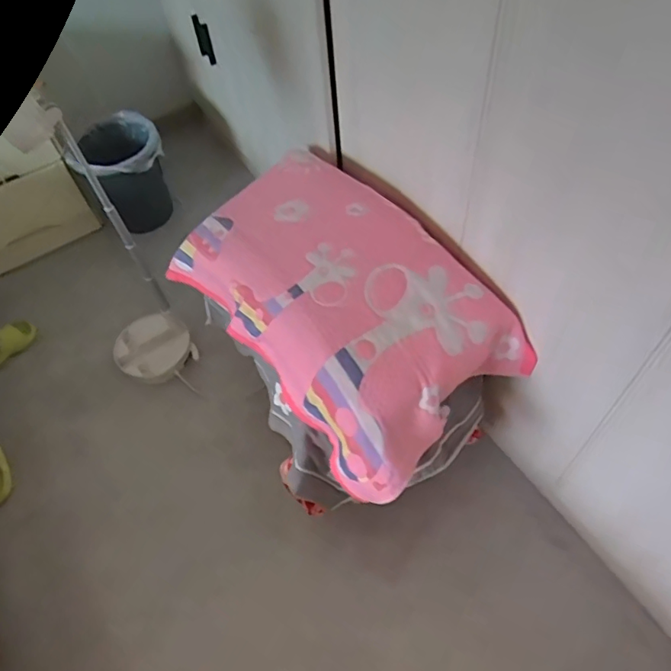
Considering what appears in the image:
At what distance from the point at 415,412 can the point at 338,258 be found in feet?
0.98

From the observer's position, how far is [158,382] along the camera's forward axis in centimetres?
145.6

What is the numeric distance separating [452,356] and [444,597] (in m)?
0.65

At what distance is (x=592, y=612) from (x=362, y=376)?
0.77 meters

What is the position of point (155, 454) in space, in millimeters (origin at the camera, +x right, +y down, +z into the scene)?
(-446, 296, 1380)

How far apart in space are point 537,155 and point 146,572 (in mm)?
1147

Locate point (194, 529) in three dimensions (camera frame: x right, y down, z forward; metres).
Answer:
(-0.331, 0.456, 1.308)

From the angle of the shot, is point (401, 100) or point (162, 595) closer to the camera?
point (401, 100)

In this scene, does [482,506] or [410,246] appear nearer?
[410,246]

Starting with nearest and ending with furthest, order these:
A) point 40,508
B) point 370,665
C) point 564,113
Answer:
1. point 564,113
2. point 370,665
3. point 40,508

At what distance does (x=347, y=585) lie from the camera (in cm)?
126.3

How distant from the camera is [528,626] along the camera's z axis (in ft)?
3.89

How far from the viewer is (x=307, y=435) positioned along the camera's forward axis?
99.6 cm

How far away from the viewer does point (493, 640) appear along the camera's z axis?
119.2cm

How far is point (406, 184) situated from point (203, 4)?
82.2 cm

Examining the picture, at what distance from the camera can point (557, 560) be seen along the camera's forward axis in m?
1.21

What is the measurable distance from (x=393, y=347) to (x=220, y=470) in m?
0.71

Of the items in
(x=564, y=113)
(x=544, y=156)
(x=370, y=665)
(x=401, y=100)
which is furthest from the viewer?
(x=370, y=665)

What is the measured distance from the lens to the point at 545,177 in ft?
2.67

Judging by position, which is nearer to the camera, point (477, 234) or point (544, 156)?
point (544, 156)

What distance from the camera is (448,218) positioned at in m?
1.00

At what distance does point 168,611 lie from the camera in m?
1.20

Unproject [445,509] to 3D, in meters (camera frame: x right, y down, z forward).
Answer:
(0.256, 0.405, 1.291)
